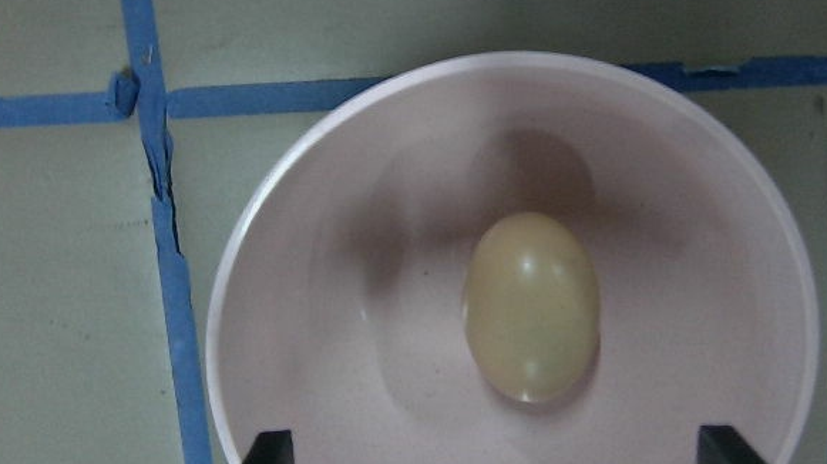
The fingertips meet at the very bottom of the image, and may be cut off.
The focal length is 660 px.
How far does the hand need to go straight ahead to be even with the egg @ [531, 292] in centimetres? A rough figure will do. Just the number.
3
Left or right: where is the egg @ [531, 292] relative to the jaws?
right
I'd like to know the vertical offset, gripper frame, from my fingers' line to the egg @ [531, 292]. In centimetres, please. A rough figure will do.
up 3
